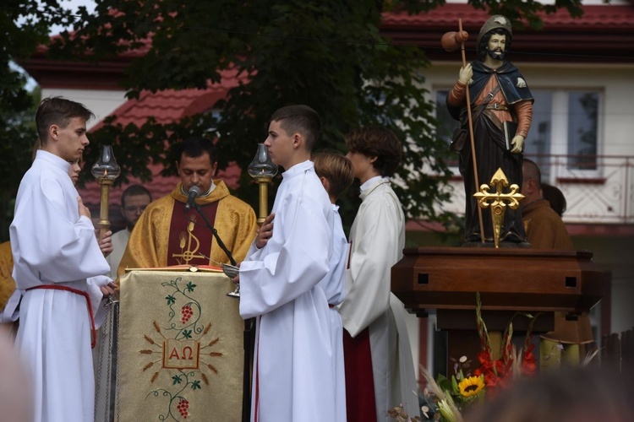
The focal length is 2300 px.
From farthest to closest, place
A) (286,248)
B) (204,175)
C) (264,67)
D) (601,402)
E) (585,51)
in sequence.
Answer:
(585,51)
(264,67)
(204,175)
(286,248)
(601,402)

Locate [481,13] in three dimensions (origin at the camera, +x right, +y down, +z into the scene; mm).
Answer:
(2795, -3355, 39094)

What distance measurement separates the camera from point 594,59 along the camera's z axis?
3862 cm

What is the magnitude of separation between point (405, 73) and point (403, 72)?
0.03 metres

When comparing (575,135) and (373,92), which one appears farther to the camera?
(575,135)

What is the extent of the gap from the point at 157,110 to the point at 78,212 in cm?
2516

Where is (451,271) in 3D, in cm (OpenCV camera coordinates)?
(70, 31, 1193)

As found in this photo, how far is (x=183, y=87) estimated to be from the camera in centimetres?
2350

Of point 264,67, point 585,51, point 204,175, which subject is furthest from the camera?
point 585,51

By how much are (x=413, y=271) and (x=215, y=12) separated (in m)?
11.2

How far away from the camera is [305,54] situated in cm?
2144

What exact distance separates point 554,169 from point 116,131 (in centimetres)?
1773

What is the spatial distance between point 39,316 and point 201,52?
1166 centimetres

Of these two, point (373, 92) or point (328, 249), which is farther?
point (373, 92)

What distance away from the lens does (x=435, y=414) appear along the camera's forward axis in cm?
1045

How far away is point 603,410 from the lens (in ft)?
9.56

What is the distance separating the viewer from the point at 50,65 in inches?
1597

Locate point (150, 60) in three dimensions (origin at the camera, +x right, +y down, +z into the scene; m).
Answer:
(-1.80, -1.62, 24.77)

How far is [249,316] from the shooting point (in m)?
11.6

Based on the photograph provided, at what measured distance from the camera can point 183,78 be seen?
23.2 metres

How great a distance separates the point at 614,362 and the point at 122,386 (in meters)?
9.16

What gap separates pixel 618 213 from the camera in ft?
134

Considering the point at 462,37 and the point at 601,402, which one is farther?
the point at 462,37
